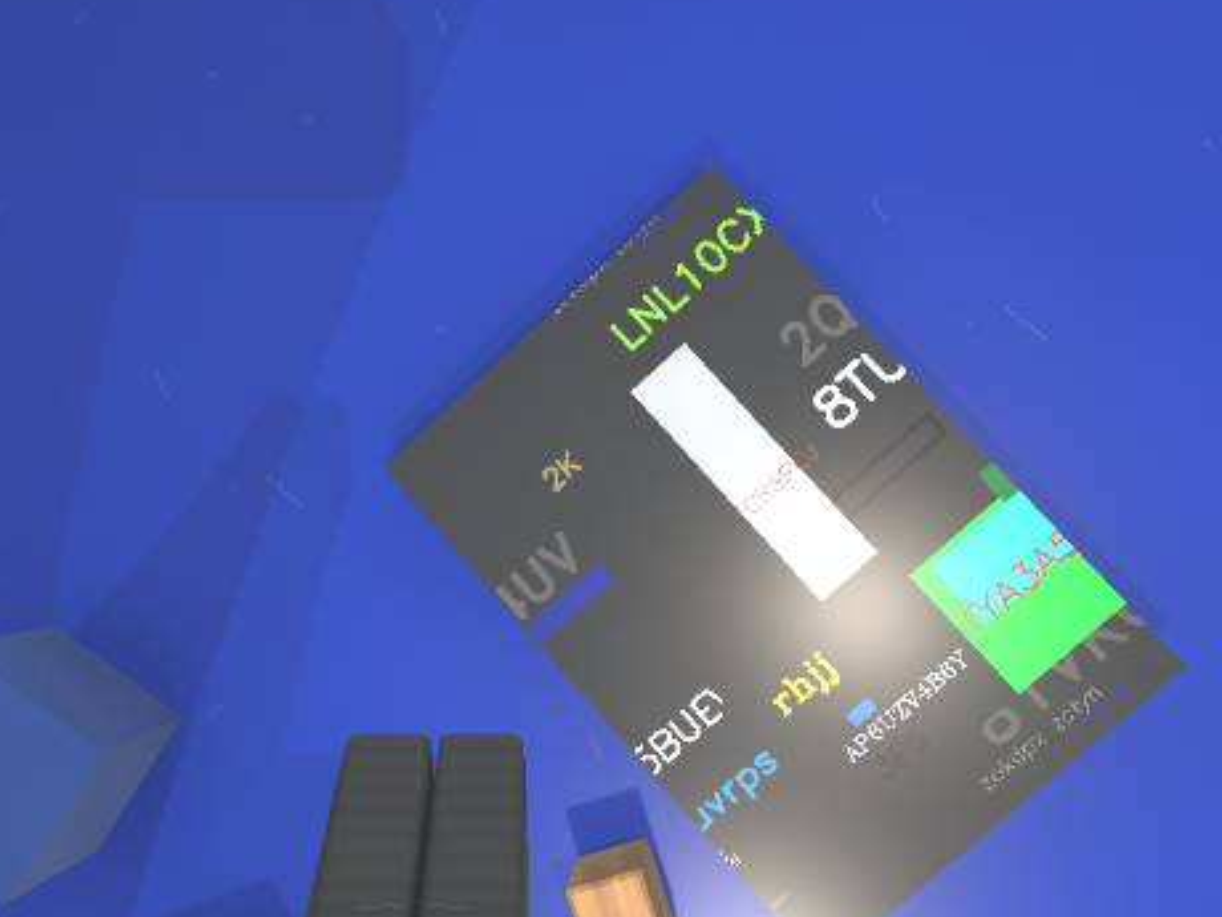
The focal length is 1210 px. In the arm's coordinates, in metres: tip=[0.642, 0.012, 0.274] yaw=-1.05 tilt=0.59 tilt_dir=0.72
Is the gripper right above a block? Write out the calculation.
Block: at (625, 915)
Going straight down, the gripper lands at: (634, 588)
Error right in the picture ≈ -0.002 m
Error up in the picture ≈ -0.091 m
Picture right, in the arm's axes = (cos(yaw), sin(yaw)) = (cos(-1.05), sin(-1.05)) = (0.498, -0.867)
Picture up, in the arm's axes = (-sin(yaw), cos(yaw)) = (0.867, 0.498)
Move = error right × picture right + error up × picture up = -0.002 × (0.498, -0.867) + (-0.091) × (0.867, 0.498) = (-0.080, -0.044) m
Goal = tip + move = (0.642, 0.012) + (-0.080, -0.044) = (0.562, -0.032) m
Length of the move = √((-0.080)² + (-0.044)²) = 0.091 m
Lined up (within 0.02 m)? 0.091 ≥ 0.02, so no
